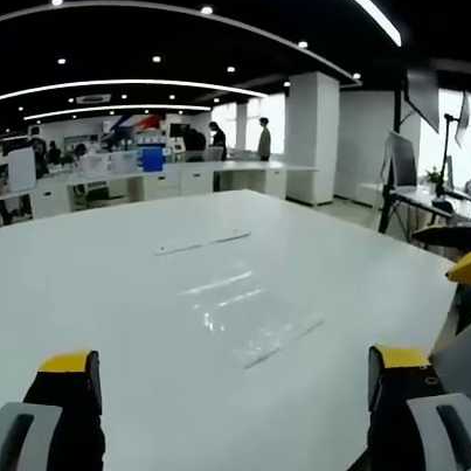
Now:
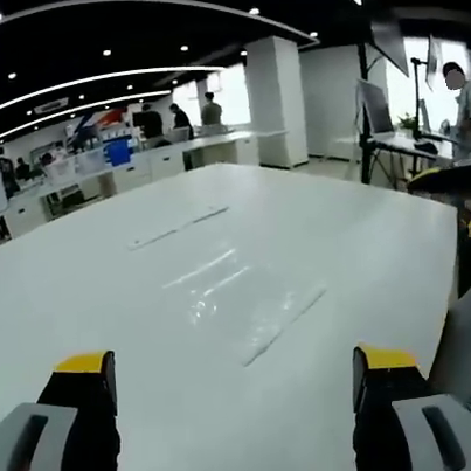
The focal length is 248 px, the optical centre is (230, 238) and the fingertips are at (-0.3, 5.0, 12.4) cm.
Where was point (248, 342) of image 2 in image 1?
[249, 350]
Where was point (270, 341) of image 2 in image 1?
[270, 353]
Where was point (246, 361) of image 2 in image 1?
[245, 366]
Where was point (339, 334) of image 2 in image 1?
[330, 361]
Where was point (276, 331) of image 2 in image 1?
[276, 346]
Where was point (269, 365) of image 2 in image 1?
[266, 377]
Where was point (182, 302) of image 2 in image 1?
[194, 310]
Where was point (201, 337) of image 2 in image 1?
[206, 343]
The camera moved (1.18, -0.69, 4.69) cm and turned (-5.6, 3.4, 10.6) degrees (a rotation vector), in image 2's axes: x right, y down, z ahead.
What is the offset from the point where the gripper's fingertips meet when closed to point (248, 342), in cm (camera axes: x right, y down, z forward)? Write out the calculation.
In image 1: (249, 350)
Lens distortion: too large to triangulate
Depth by eye ≈ 28.2 cm
Right of the camera ≈ 2.2 cm
Down from the camera ≈ 12.6 cm
From the fingertips = (right, down, depth) - fingertips = (2.2, 12.6, 28.2) - (-0.3, 5.0, 12.4) = (2.5, 7.6, 15.8) cm
Would closing now pinch that exact spot? no
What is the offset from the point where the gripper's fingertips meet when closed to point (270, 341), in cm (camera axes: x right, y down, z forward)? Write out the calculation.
In image 1: (270, 353)
Lens distortion: too large to triangulate
Depth by eye ≈ 27.8 cm
Right of the camera ≈ 4.8 cm
Down from the camera ≈ 12.5 cm
From the fingertips = (right, down, depth) - fingertips = (4.8, 12.5, 27.8) - (-0.3, 5.0, 12.4) = (5.1, 7.5, 15.4) cm
Would closing now pinch that exact spot? no
